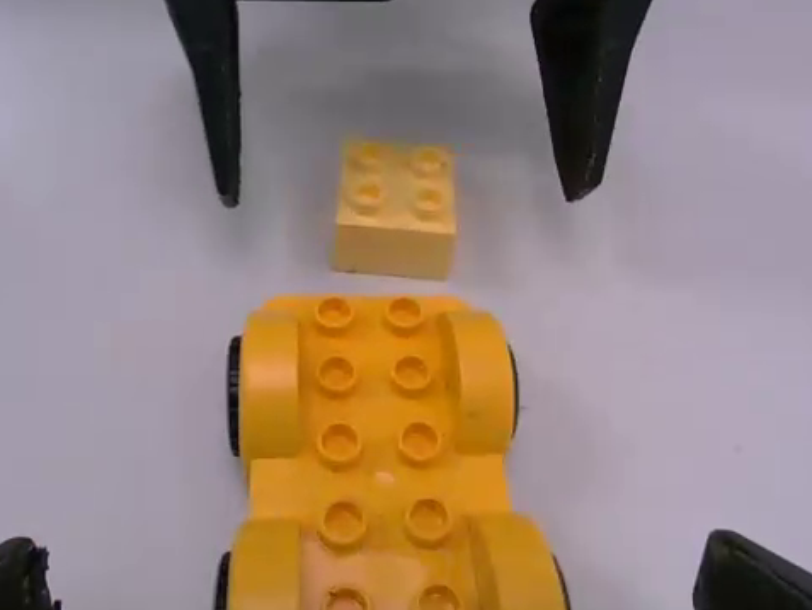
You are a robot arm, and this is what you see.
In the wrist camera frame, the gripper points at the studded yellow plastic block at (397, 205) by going up.
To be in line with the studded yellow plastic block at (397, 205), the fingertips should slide 0.7 cm right.
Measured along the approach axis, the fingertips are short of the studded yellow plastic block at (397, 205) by 10.7 cm.
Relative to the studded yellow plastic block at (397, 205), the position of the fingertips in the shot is lower.
